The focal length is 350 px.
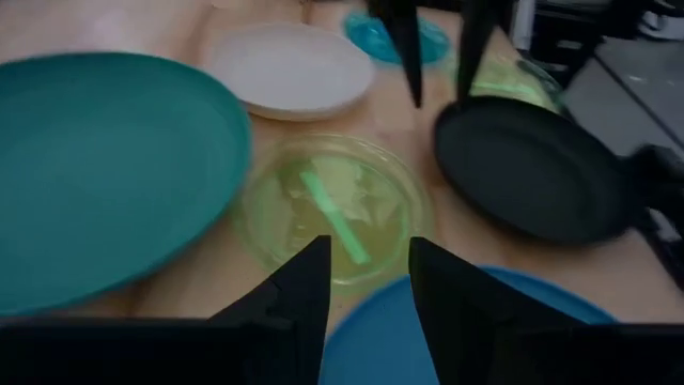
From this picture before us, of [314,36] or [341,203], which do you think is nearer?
[341,203]

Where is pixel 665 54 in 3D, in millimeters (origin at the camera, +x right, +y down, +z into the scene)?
(2847, -1260, 3045)

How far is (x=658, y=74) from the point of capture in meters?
2.74

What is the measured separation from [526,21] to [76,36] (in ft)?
2.15

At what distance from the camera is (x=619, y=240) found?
31.2 cm

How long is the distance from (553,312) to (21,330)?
75 mm

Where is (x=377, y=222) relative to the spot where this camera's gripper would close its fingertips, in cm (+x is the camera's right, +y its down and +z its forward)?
(1.7, 0.3, 17.3)

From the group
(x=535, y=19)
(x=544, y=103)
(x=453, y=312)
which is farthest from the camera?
(x=535, y=19)

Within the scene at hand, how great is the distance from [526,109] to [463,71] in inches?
8.84

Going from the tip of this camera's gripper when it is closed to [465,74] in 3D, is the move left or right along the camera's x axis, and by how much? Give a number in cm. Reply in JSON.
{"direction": "right", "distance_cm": 6.6}

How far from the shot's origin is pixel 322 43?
473 millimetres

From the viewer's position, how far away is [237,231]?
259mm

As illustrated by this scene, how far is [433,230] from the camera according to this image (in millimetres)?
286

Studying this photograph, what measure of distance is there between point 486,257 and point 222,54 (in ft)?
1.20

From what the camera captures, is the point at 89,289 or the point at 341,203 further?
the point at 341,203

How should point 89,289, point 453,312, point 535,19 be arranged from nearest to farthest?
point 453,312 → point 89,289 → point 535,19

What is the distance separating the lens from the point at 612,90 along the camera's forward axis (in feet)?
8.10

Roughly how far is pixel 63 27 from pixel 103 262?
35.8 cm

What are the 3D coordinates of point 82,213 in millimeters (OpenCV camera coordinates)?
(-187, 12, 245)

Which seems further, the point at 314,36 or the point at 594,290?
the point at 314,36

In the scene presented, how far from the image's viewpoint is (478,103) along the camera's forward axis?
0.39 m

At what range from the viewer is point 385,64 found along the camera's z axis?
46.4cm

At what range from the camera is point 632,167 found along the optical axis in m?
0.33

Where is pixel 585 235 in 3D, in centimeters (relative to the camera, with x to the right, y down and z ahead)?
(20.5, 3.4, 29.2)

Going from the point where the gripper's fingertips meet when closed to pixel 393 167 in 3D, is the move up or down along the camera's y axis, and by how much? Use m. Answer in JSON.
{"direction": "up", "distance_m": 0.046}

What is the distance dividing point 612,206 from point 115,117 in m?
0.46

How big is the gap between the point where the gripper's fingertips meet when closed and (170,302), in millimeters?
170
